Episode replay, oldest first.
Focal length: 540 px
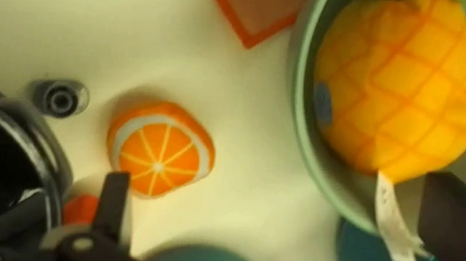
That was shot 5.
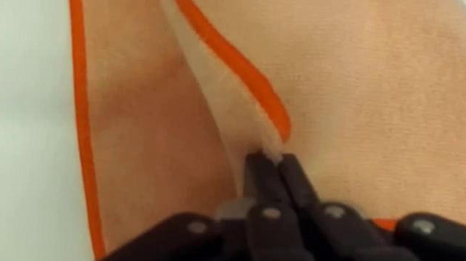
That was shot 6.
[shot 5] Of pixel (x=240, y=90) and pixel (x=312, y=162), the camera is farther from pixel (x=240, y=90).
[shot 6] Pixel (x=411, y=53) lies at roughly 23 cm from the camera.
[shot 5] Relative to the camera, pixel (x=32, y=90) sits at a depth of 29 cm.
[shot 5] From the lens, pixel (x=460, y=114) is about 29 cm away.
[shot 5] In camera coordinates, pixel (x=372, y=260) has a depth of 36 cm.
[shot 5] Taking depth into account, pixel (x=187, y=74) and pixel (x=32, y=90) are 9 cm apart.
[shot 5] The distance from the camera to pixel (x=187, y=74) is 31 cm.
